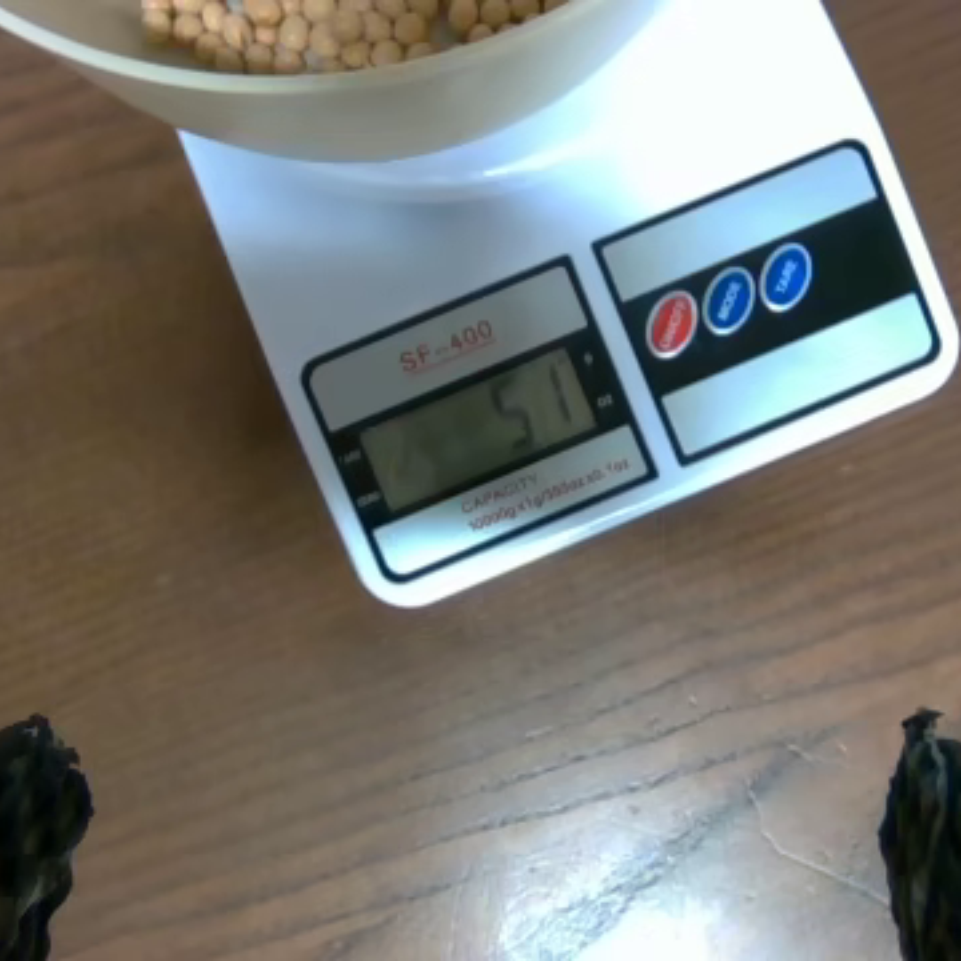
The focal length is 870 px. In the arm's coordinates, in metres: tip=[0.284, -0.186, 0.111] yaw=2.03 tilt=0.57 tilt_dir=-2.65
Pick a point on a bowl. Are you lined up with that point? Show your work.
Bowl: pixel (396, 110)
Where the gripper would land: (494, 672)
Gap right in the image ~ -0.016 m
Gap up in the image ~ 0.093 m
Image right, in the arm's axes = (cos(yaw), sin(yaw)) = (cos(2.03), sin(2.03)) = (-0.443, 0.896)
Image up, in the arm's axes = (-sin(yaw), cos(yaw)) = (-0.896, -0.443)
Move = gap right * image right + gap up * image up = -0.016 * (-0.443, 0.896) + 0.093 * (-0.896, -0.443) = (-0.076, -0.056) m
New position = tip + move = (0.284, -0.186) + (-0.076, -0.056) = (0.208, -0.242) m
Distance to move = sqrt((-0.076)**2 + (-0.056)**2) = 0.094 m
Lined up (within 0.02 m)? 0.094 >= 0.02, so no
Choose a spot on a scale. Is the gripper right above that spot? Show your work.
Scale: pixel (593, 305)
Where the gripper would land: (494, 672)
Gap right in the image ~ 0.022 m
Gap up in the image ~ 0.085 m
Image right, in the arm's axes = (cos(yaw), sin(yaw)) = (cos(2.03), sin(2.03)) = (-0.443, 0.896)
Image up, in the arm's axes = (-sin(yaw), cos(yaw)) = (-0.896, -0.443)
Move = gap right * image right + gap up * image up = 0.022 * (-0.443, 0.896) + 0.085 * (-0.896, -0.443) = (-0.086, -0.018) m
New position = tip + move = (0.284, -0.186) + (-0.086, -0.018) = (0.198, -0.204) m
Distance to move = sqrt((-0.086)**2 + (-0.018)**2) = 0.088 m
Lined up (within 0.02 m)? 0.088 >= 0.02, so no
